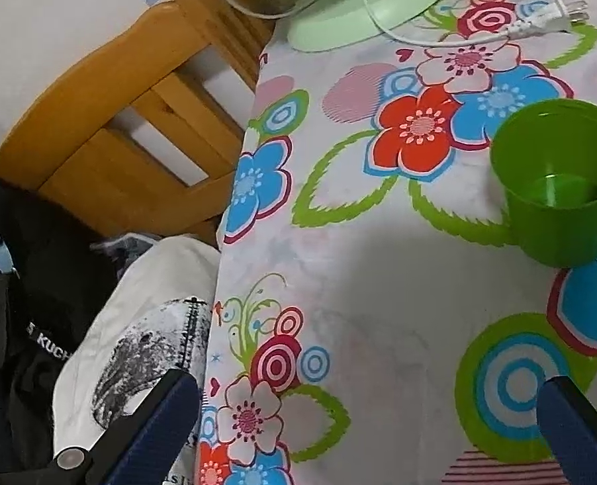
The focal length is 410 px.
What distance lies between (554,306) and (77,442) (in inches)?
17.15

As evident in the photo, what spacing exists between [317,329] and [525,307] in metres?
0.10

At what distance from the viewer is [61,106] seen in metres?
0.52

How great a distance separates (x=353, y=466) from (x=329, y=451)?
0.043 ft

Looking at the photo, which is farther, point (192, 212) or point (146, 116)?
point (192, 212)

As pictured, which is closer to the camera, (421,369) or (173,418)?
(173,418)

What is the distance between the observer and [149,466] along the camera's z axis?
8.1 cm

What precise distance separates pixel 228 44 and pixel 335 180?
1.045ft

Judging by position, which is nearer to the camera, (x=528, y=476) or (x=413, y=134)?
(x=528, y=476)

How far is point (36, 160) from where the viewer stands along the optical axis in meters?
0.61

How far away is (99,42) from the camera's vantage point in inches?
18.88

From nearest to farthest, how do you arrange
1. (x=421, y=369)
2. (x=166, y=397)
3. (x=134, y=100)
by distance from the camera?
1. (x=166, y=397)
2. (x=421, y=369)
3. (x=134, y=100)

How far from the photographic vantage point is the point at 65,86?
494 millimetres

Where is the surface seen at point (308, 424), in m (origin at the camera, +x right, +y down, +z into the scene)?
(0.002, 0.081, 0.169)

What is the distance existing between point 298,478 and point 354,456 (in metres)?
0.03

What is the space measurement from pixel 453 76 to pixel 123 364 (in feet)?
1.33

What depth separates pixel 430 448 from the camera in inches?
5.28

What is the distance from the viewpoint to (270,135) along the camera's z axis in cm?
30.2

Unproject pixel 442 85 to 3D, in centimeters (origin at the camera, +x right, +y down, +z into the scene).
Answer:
(8.6, -9.9, 22.8)

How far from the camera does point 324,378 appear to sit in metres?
0.18

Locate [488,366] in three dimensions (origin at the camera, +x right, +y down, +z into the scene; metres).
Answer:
(0.071, 0.048, 0.138)

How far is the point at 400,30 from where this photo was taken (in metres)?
0.29

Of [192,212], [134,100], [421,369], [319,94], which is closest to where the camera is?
[421,369]
